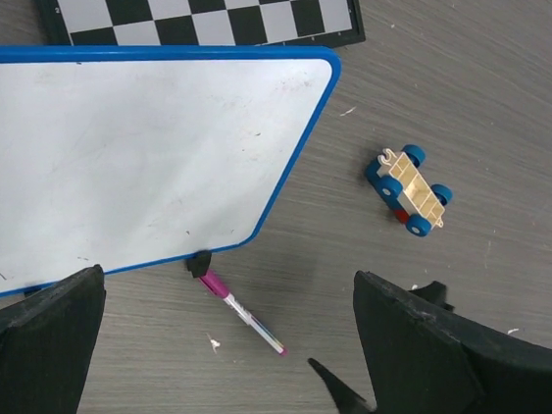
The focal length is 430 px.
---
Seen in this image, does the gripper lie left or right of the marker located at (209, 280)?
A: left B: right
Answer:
B: right
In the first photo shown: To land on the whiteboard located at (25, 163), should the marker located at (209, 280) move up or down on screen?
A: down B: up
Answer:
B: up
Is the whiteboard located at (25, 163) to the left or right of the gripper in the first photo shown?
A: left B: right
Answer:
A: left
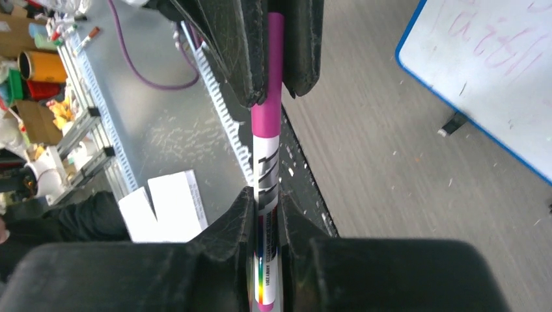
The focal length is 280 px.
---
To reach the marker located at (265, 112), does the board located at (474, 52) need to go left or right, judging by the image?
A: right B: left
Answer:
B: left
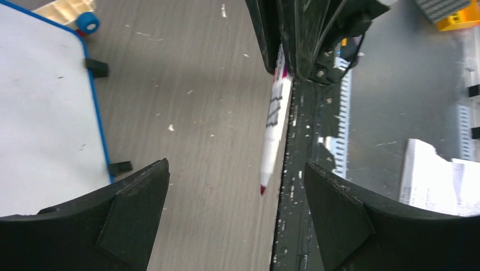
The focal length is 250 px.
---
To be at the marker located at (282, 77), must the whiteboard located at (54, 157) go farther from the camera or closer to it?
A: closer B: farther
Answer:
A: closer
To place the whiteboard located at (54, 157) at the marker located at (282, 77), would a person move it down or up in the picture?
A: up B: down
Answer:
A: up
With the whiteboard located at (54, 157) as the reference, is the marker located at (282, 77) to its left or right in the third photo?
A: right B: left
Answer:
A: right
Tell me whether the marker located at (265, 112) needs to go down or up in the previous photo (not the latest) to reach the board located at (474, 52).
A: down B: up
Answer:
B: up
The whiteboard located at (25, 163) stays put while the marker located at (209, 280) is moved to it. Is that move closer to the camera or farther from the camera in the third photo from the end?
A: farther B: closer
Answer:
B: closer
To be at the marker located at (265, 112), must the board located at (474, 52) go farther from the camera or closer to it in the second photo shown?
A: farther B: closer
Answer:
B: closer
